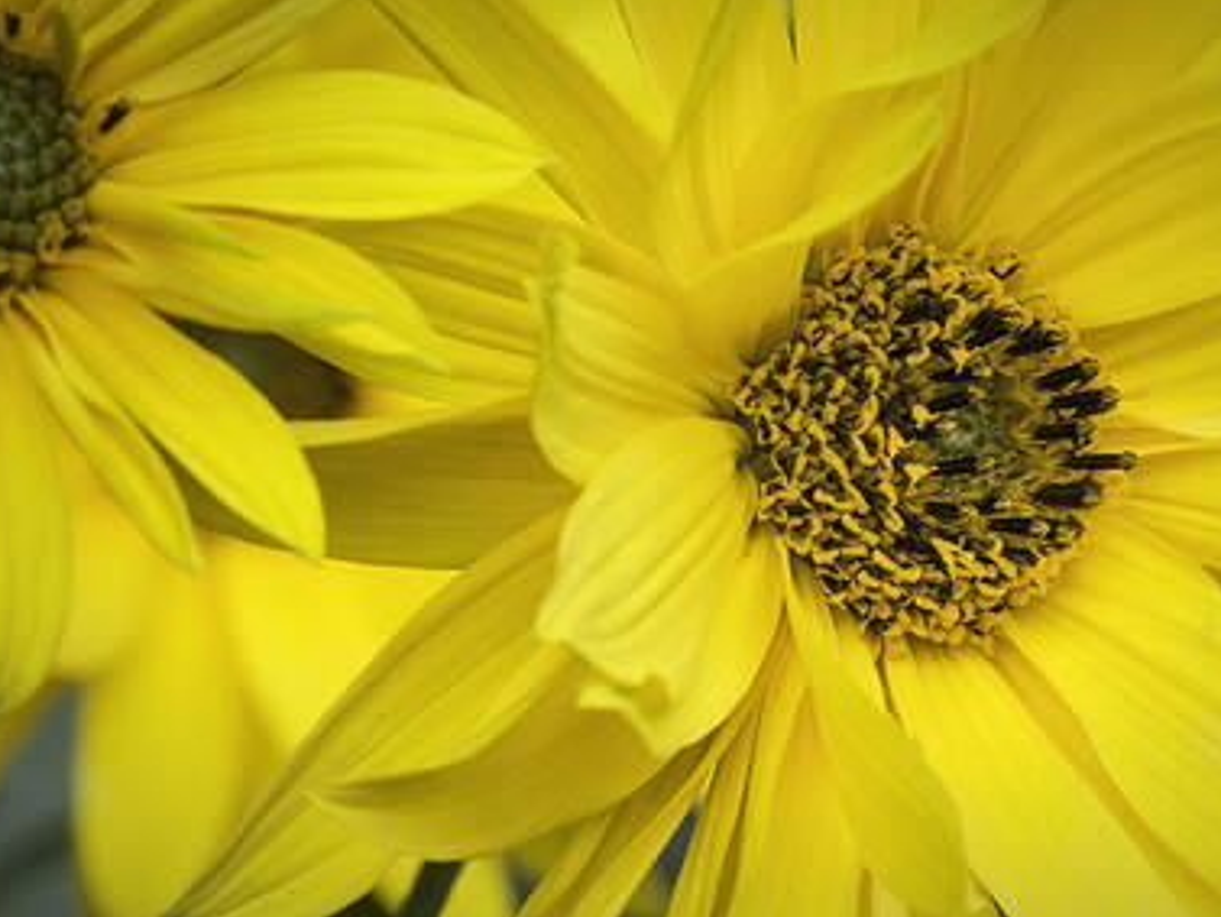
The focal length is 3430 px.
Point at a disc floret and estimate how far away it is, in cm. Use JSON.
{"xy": [927, 435], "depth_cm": 16.8}
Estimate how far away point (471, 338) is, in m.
0.15
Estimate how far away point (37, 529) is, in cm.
14.1
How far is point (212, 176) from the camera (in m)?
0.15
